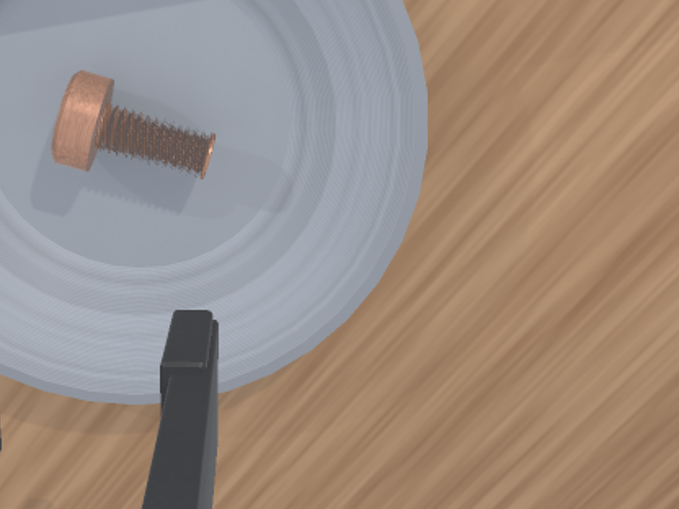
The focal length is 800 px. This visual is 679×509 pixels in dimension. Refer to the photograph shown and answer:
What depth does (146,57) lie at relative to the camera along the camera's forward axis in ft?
0.621

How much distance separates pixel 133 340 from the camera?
208mm

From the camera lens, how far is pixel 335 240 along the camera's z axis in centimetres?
20.2

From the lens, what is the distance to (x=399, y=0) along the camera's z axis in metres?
0.174

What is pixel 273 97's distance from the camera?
19.7 cm

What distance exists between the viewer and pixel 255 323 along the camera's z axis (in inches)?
8.18

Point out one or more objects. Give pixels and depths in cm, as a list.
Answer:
- plate (183,38): 18.8 cm
- bolt (119,131): 18.0 cm

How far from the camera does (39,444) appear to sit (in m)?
0.234

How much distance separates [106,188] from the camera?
0.660 ft
